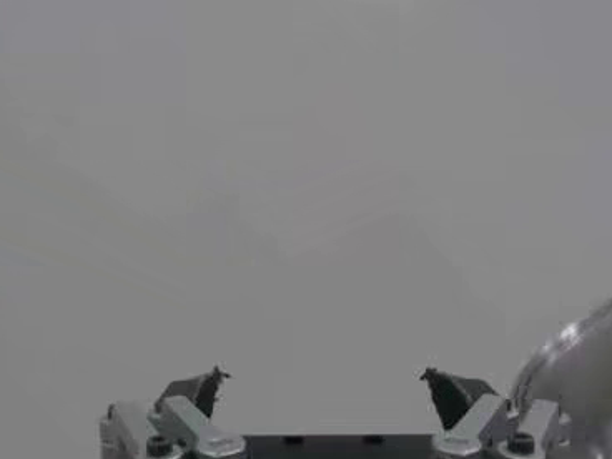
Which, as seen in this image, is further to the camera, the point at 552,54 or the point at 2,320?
the point at 552,54

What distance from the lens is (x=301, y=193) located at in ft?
1.81

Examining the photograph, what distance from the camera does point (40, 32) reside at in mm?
516

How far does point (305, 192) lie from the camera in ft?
1.82

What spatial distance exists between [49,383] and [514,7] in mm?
620

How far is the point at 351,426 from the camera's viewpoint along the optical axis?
535 mm

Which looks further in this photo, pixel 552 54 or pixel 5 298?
pixel 552 54

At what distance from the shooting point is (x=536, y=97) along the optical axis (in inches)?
24.27

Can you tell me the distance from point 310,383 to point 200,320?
0.408 feet

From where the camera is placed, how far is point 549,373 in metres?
0.32

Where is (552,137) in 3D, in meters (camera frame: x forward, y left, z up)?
(0.612, -0.270, 0.100)

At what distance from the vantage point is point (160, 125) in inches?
21.01

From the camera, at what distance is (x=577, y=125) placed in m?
0.62

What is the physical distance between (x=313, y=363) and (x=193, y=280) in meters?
0.14

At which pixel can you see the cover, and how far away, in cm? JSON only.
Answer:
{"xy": [592, 363], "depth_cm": 34.2}

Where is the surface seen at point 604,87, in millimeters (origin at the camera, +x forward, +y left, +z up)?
(631, -335, 159)

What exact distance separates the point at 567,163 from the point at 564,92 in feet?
0.27
